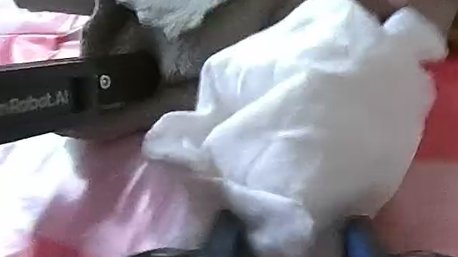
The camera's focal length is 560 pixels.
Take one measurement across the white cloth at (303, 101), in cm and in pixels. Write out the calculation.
Actual span ≈ 5.8 cm
Opposite edges: (237, 43), (398, 186)
Span in the image = √((398 − 237)² + (186 − 43)²) = 215 px
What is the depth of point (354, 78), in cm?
14.1
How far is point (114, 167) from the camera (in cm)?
21.8
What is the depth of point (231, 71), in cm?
15.0
